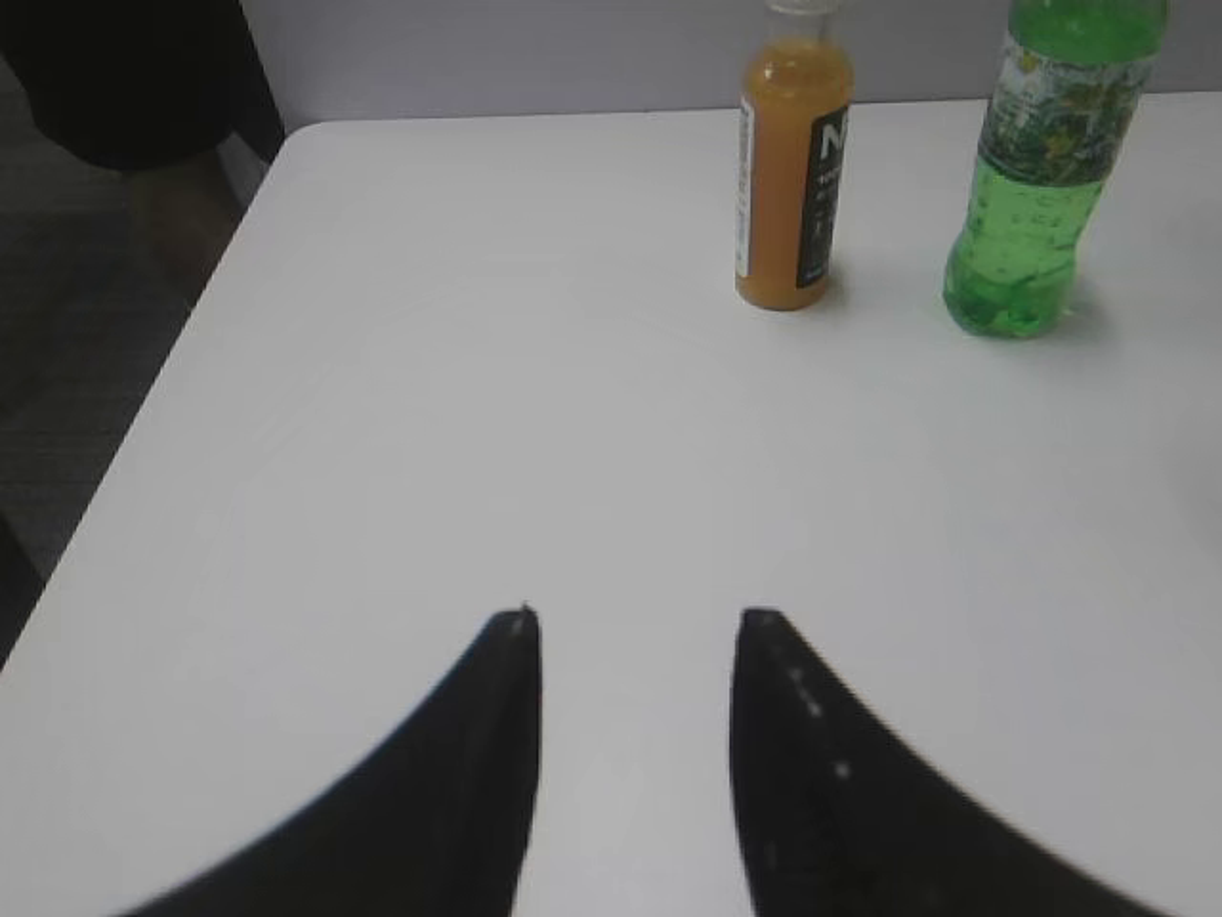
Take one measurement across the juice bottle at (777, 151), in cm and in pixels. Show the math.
Real span ~ 4.7 cm
Edges: (742, 148), (841, 158)
Span in the image = sqrt((841 - 742)**2 + (158 - 148)**2) = 100 px
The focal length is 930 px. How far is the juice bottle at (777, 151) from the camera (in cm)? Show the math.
Depth = focal length * real span / span in the image = 930 * 4.7 / 100 = 43.7 cm
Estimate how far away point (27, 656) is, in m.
0.372
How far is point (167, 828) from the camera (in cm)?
32.6
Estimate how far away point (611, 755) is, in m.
0.340
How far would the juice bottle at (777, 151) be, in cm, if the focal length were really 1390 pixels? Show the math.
Depth = focal length * real span / span in the image = 1390 * 4.7 / 100 = 65.3 cm
